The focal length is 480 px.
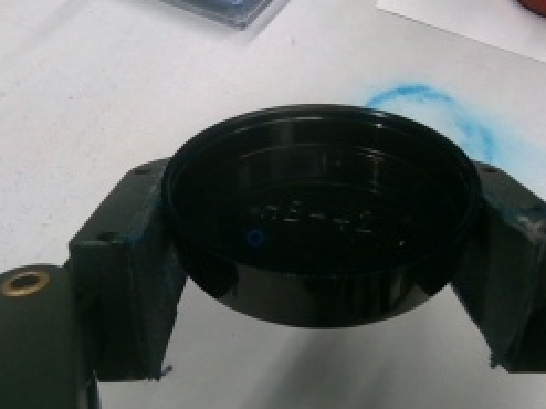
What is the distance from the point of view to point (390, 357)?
0.125m

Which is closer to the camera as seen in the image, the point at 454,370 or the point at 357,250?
the point at 357,250

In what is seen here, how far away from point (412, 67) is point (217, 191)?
12.1 cm

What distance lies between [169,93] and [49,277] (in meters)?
0.136

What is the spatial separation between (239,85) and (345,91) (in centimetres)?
4.1

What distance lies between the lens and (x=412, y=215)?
0.271 ft

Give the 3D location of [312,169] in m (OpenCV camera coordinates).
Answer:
(0.008, -0.007, 0.092)

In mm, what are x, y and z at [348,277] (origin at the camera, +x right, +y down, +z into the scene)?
(9, 9, 57)

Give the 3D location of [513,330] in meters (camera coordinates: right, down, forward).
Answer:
(0.034, 0.018, 0.065)

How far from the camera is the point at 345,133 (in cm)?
9.1

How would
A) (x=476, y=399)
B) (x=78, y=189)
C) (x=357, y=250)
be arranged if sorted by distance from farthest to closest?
(x=78, y=189) → (x=476, y=399) → (x=357, y=250)

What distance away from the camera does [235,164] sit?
0.089m

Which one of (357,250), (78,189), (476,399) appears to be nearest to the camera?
(357,250)

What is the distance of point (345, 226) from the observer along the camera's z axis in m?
0.083

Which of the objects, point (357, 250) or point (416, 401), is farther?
point (416, 401)

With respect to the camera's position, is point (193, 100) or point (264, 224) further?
point (193, 100)

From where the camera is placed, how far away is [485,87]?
0.169m

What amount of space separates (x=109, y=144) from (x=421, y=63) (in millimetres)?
120

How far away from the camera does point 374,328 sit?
130 millimetres

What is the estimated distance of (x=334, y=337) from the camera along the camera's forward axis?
130mm

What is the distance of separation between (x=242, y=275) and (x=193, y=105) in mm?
135

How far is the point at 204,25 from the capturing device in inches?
8.21

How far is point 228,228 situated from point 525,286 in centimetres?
4.8
